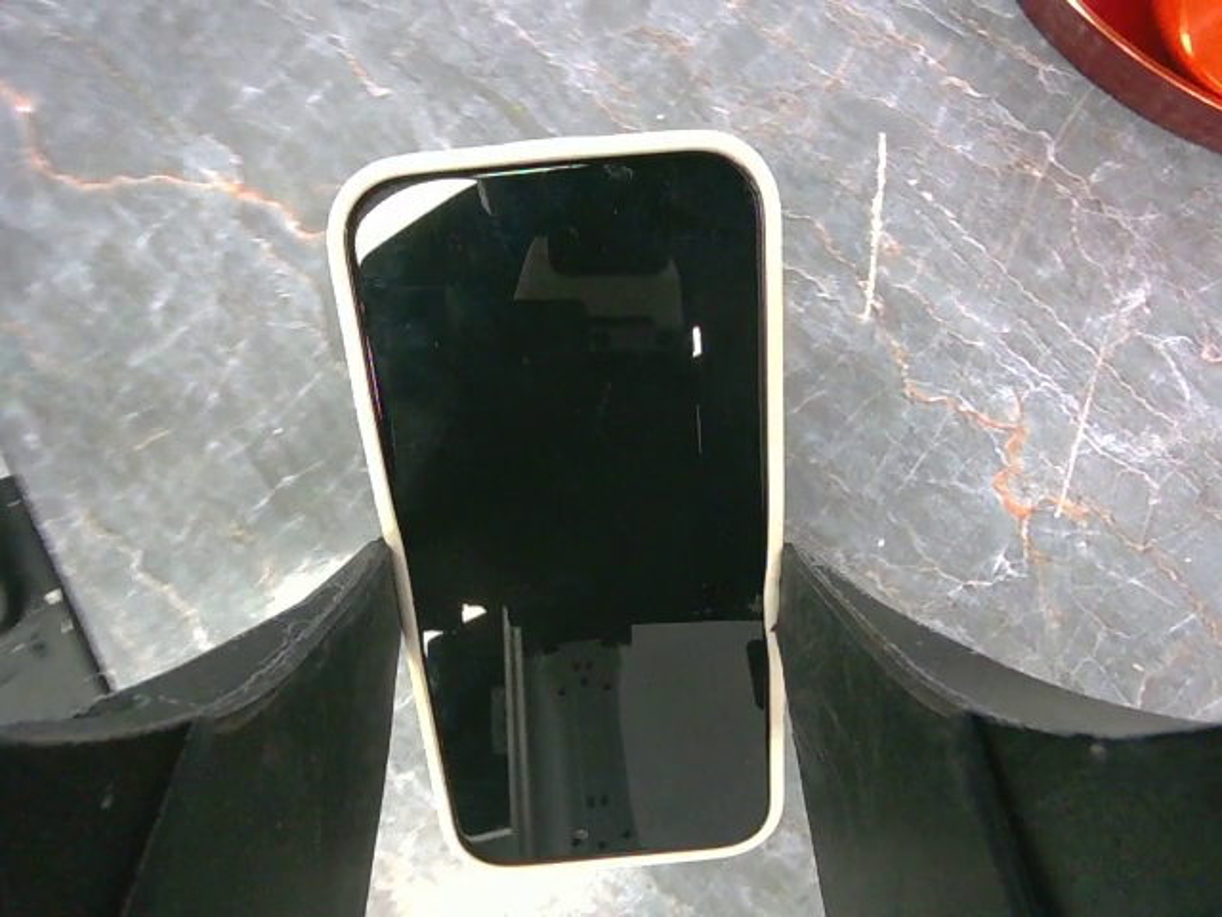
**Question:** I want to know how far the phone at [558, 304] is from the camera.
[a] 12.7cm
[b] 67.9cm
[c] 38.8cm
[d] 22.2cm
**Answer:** [a]

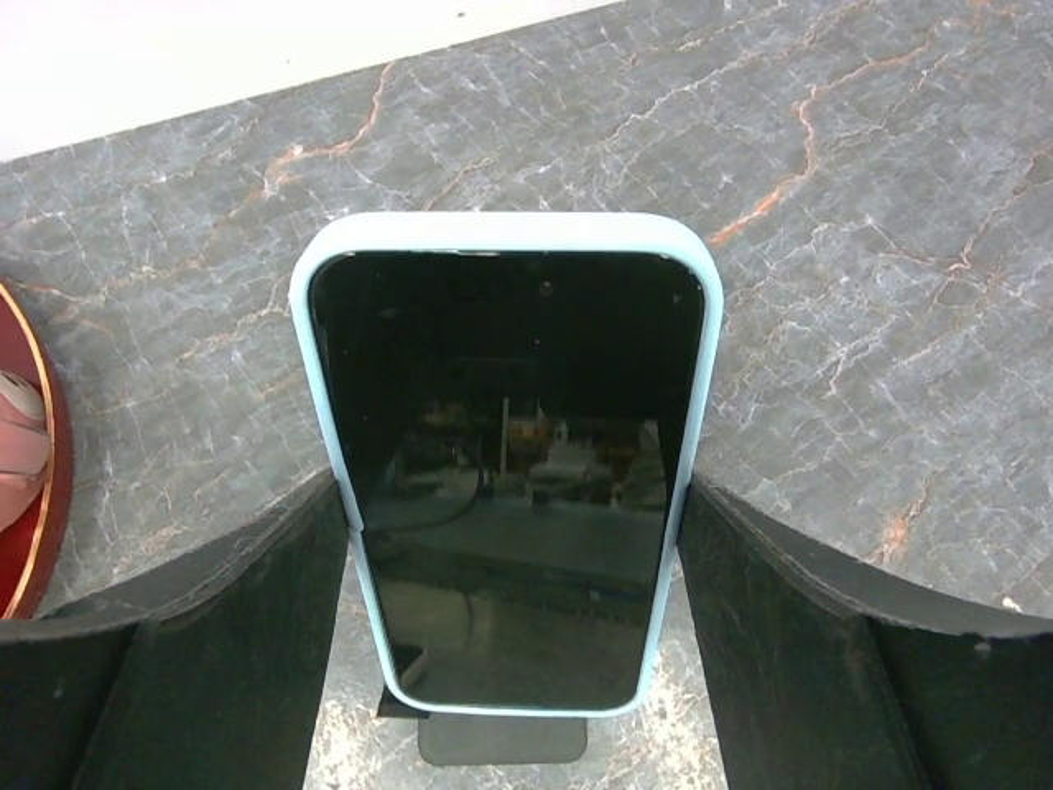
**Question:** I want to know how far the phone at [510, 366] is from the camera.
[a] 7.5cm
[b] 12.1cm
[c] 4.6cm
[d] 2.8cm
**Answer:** [b]

